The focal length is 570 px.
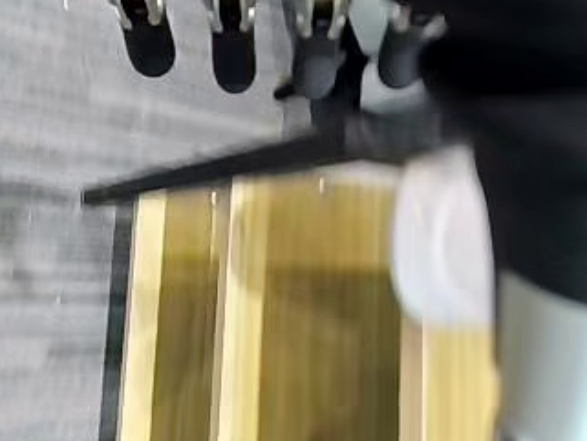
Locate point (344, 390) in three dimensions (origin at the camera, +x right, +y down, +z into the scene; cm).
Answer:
(4.4, 14.0, 48.3)

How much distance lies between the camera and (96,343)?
0.67m

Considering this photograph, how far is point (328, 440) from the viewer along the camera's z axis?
1.559 ft

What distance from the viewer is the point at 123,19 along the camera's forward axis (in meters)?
0.17

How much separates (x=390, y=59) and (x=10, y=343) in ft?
1.97

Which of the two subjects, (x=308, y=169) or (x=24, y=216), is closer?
(x=308, y=169)

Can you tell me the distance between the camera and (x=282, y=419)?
0.46m

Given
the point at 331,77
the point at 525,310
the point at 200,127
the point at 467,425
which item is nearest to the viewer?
the point at 525,310

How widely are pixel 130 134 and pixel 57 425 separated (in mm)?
331

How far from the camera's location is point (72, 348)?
0.66 meters

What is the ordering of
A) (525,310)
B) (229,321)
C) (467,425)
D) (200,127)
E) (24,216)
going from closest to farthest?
(525,310) → (467,425) → (229,321) → (24,216) → (200,127)

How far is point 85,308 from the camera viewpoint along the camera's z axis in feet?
2.18

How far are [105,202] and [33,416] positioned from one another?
235mm

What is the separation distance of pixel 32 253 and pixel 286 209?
33.1cm

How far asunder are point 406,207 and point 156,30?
14.9 cm

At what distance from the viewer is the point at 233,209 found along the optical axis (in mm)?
427

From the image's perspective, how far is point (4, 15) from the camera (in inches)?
24.34

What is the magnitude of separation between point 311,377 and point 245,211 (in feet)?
0.48

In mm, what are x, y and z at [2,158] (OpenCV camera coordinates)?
(-305, -66, 616)

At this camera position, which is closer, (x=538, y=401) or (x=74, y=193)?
(x=538, y=401)

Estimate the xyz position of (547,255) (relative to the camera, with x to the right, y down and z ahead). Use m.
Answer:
(0.024, 0.003, 0.052)

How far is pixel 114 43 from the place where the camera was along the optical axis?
26.82 inches

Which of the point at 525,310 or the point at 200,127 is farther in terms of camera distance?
the point at 200,127
